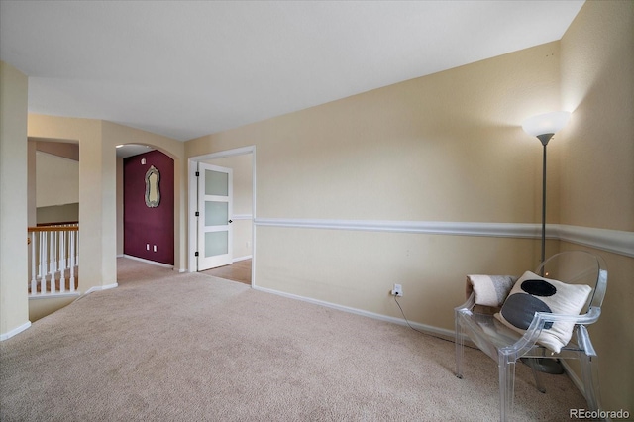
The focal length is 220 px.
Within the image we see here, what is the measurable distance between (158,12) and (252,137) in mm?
1804

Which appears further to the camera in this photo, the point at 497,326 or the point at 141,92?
the point at 141,92

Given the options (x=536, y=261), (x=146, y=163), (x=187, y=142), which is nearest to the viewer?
(x=536, y=261)

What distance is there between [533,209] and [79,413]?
9.96ft

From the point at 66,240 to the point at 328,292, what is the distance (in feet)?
12.1

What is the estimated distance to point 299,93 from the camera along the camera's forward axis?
7.77ft

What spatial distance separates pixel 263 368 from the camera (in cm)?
150

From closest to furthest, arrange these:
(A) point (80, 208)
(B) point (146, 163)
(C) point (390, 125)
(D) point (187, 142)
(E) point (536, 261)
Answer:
(E) point (536, 261) < (C) point (390, 125) < (A) point (80, 208) < (D) point (187, 142) < (B) point (146, 163)

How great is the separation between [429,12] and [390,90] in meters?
0.82

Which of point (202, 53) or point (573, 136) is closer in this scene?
point (573, 136)

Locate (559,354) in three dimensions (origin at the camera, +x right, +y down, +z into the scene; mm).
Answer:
(1137, 672, 1054)

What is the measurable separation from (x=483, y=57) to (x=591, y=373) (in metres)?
2.10

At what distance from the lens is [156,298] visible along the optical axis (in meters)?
2.72

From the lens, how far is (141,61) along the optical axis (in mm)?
1843

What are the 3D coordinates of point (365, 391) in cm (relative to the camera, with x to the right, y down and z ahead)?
(28, 105, 131)

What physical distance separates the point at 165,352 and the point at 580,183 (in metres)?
2.97

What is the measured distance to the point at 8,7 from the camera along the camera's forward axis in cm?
133

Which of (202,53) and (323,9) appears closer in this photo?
(323,9)

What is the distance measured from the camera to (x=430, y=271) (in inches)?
78.3

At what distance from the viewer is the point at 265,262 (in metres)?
3.02

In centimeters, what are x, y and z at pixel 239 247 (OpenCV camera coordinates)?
(-171, 80, 495)

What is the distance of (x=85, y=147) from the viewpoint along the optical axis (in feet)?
9.95

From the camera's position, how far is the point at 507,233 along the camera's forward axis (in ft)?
5.61
